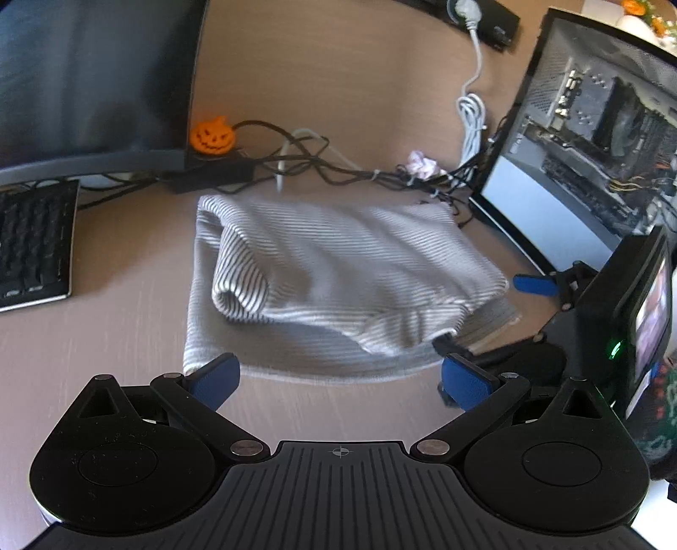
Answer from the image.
Operator: How far away does the point at (229, 280) sit from the point where this was shot (metres)?
Robot: 0.196
Operator: From where this photo was taken, how far away is the point at (345, 21) (metres)?
Robot: 0.317
Operator: Quick one: depth of the point at (345, 49) (metres)?
Robot: 0.349
Operator: From the camera, how far is the point at (535, 220) (metres)?
Robot: 0.412
Operator: Nearer to camera: the point at (196, 122), or the point at (307, 9)?
Robot: point at (307, 9)
Operator: How far does the camera sit from the point at (522, 46) (metres)?
Robot: 0.382
Operator: Taking depth into account, what's the distance between the point at (535, 220) and the point at (229, 280) (metres)?
Robot: 0.439
